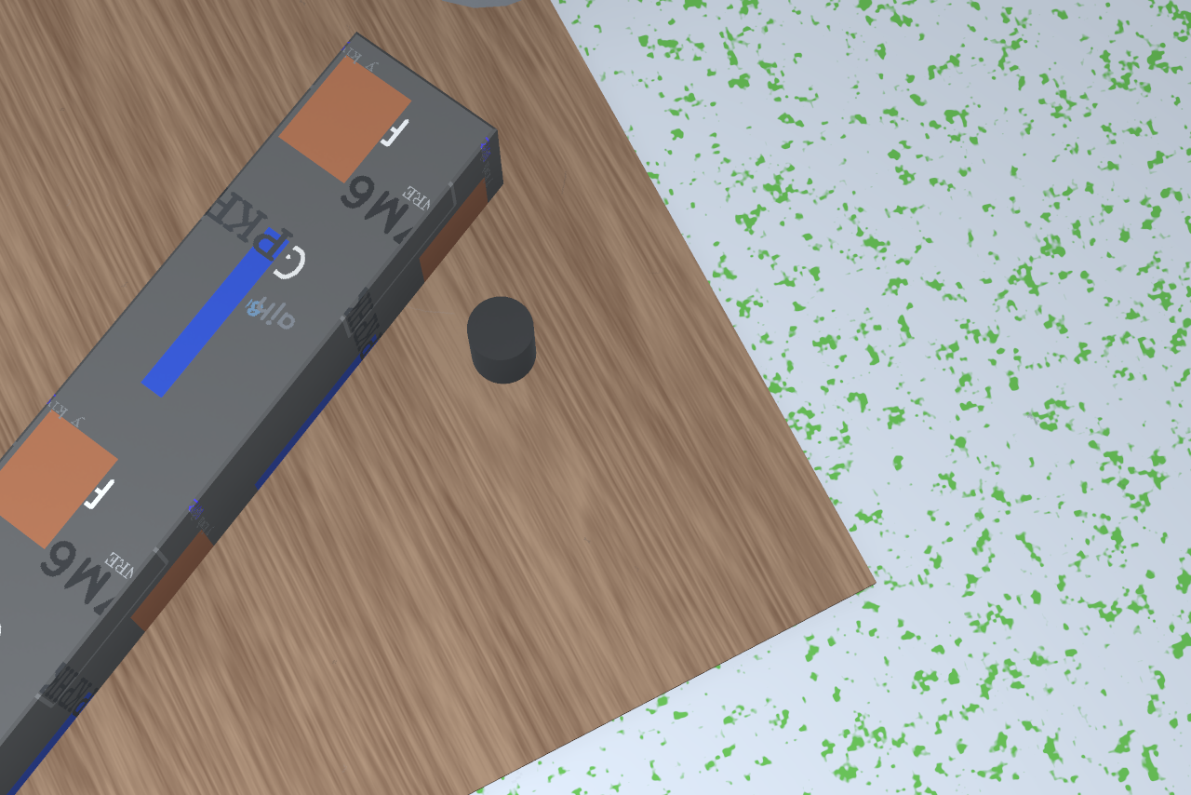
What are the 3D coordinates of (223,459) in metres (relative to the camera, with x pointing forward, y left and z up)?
(0.566, 0.088, -0.015)

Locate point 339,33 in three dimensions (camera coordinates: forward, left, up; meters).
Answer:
(0.638, 0.069, 0.097)

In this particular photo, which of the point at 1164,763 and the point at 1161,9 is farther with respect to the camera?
the point at 1161,9

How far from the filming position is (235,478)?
0.579m

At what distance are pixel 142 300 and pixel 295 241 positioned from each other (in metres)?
0.039

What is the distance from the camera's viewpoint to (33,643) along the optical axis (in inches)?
21.81

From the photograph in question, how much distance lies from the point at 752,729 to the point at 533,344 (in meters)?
0.110

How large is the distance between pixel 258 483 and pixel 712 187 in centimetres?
14.2

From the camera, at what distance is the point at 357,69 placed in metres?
0.593

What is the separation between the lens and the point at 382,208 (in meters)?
0.583

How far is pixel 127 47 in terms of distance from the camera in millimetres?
637

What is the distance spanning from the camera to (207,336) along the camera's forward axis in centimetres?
57.4

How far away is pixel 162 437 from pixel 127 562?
31 mm

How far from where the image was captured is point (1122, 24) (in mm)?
640

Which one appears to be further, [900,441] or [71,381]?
[900,441]

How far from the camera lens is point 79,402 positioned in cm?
57.0

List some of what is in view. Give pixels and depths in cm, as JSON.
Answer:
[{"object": "cap", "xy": [501, 340], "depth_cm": 59.2}]
